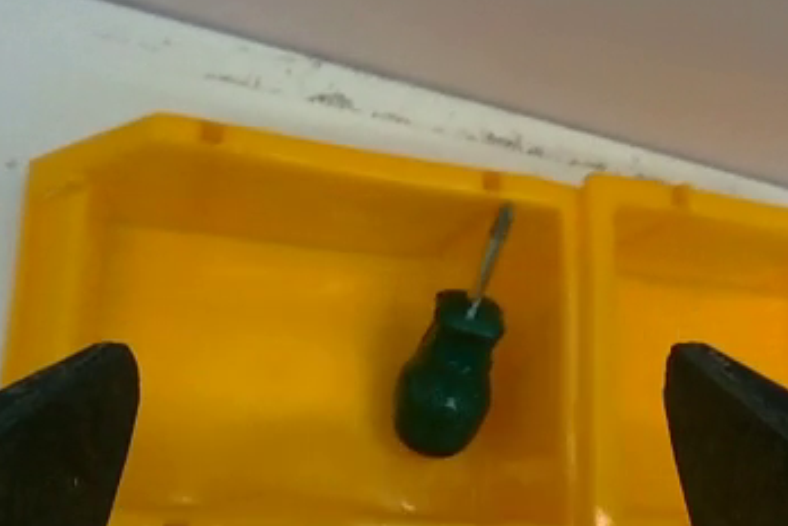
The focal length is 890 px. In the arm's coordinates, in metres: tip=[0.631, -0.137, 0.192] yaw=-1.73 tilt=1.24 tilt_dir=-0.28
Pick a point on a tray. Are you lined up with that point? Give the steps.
Tray: pixel (249, 299)
Going straight down, the gripper lands at: (258, 467)
Error right in the image ≈ -0.008 m
Error up in the image ≈ 0.060 m
Image right, in the arm's axes = (cos(yaw), sin(yaw)) = (cos(-1.73), sin(-1.73)) = (-0.159, -0.987)
Image up, in the arm's axes = (-sin(yaw), cos(yaw)) = (0.987, -0.159)
Move = error right × image right + error up × image up = -0.008 × (-0.159, -0.987) + 0.060 × (0.987, -0.159) = (0.060, -0.002) m
Target = tip + move = (0.631, -0.137) + (0.060, -0.002) = (0.691, -0.139) m
Length of the move = √(0.060² + (-0.002)²) = 0.060 m
Lined up (within 0.02 m)? 0.060 ≥ 0.02, so no
